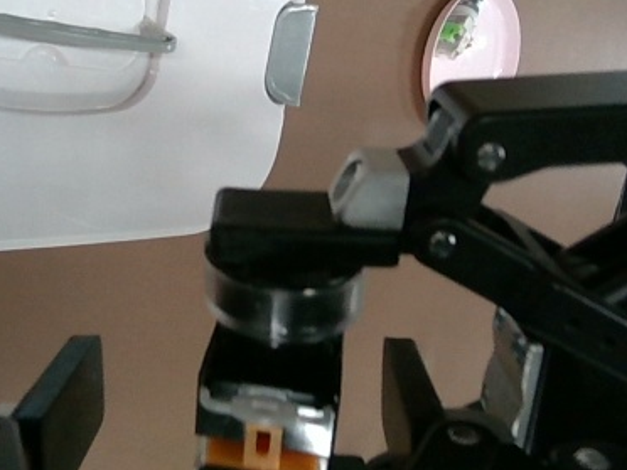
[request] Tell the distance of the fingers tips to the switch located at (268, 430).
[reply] Approx. 1.5 cm
